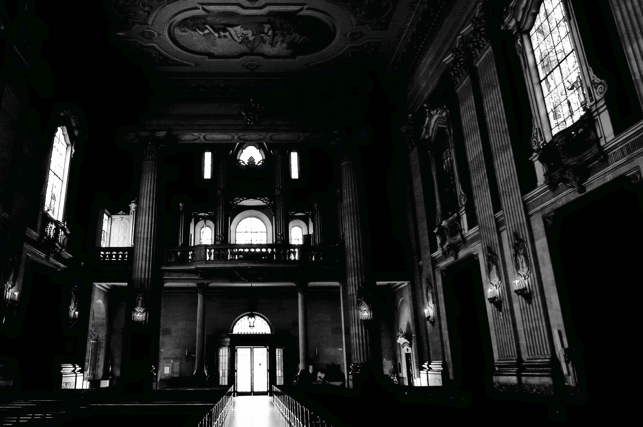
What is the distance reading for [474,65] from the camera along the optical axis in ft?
42.3

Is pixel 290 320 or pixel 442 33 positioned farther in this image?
pixel 290 320

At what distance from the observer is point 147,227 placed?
55.7ft

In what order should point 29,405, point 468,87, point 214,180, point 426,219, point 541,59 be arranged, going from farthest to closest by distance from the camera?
point 214,180
point 426,219
point 468,87
point 541,59
point 29,405

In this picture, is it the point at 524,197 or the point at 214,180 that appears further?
the point at 214,180

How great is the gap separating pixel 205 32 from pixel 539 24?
9.46 meters

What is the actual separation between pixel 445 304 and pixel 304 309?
500cm

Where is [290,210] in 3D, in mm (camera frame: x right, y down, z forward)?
(-1304, -153, 21241)

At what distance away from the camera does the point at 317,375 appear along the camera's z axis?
1963cm

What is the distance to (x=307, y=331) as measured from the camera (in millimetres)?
18987

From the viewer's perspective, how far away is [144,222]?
55.9 feet

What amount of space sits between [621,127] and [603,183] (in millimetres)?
930

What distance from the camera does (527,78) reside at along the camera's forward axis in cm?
1084

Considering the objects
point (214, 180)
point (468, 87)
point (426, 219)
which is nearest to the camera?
point (468, 87)

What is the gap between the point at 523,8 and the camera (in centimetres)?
1089

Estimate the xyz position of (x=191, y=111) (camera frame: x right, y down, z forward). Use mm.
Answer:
(-4681, -3671, 18447)

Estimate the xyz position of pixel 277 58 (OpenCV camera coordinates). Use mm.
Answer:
(-1505, -5163, 17334)

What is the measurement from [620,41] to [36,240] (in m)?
12.6

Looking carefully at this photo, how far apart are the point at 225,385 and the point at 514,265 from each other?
29.2 ft

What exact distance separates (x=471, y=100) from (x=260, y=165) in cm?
995

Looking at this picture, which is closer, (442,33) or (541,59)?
(541,59)

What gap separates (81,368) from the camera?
1592 cm

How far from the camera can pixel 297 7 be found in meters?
15.0
